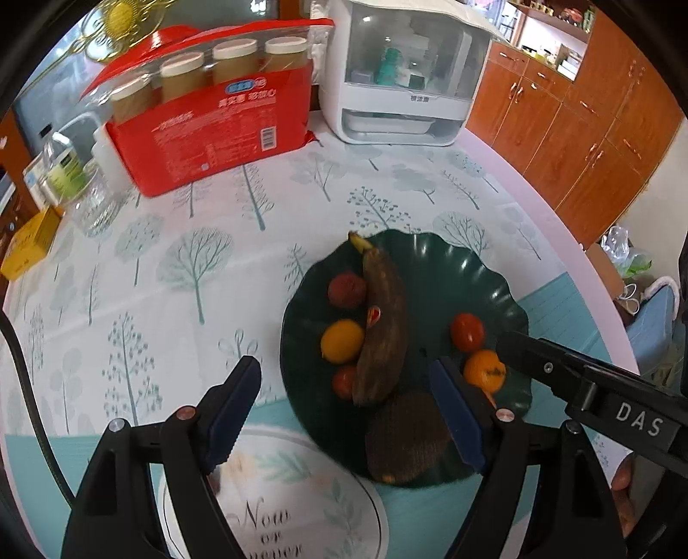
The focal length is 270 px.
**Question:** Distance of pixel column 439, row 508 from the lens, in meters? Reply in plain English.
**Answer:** Pixel column 439, row 508 sits 0.161m from the camera.

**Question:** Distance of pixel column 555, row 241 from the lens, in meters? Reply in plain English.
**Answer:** Pixel column 555, row 241 sits 0.336m from the camera.

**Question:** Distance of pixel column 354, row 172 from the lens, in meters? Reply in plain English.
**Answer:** Pixel column 354, row 172 sits 0.352m from the camera.

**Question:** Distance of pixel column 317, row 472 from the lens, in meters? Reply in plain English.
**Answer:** Pixel column 317, row 472 sits 0.175m from the camera.

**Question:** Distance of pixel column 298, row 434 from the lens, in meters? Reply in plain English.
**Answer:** Pixel column 298, row 434 sits 0.190m from the camera.

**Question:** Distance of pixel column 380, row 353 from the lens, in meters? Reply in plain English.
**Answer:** Pixel column 380, row 353 sits 0.177m from the camera.

